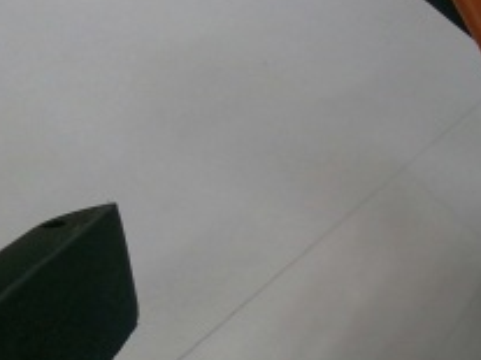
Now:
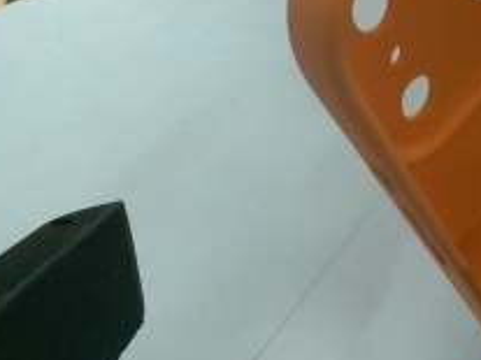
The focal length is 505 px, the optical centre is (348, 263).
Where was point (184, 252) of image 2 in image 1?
[197, 187]
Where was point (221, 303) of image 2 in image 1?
[226, 241]
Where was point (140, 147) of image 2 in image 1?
[168, 83]
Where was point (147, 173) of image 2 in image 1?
[172, 107]
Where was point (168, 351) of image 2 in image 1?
[168, 273]
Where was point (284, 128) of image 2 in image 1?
[307, 101]
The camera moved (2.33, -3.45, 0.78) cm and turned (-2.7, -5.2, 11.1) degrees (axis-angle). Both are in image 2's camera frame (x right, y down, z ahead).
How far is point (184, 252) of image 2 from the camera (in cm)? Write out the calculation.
Match in image 1: (197, 187)
Lens distortion: small
Corrected for the turn = (197, 187) rotated by (2.7, 5.2, -11.1) degrees = (231, 190)
Shift in y = 190 - 252 = -62 px
Pixels from centre = 190 - 263 = -73 px
Depth = (focal length * move down - pixels from centre * move ahead) / shift = (505 * (-3.45) - (-73) * 0.78) / (-62) = (-1742.25 - (-56.94)) / (-62) = -1685.31 / (-62) = 27.2 cm
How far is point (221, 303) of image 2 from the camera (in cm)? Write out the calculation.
Match in image 1: (226, 241)
Lens distortion: small
Corrected for the turn = (226, 241) rotated by (2.7, 5.2, -11.1) degrees = (269, 237)
Shift in y = 237 - 303 = -66 px
Pixels from centre = 237 - 263 = -26 px
Depth = (focal length * move down - pixels from centre * move ahead) / shift = (505 * (-3.45) - (-26) * 0.78) / (-66) = (-1742.25 - (-20.28)) / (-66) = -1721.97 / (-66) = 26.1 cm
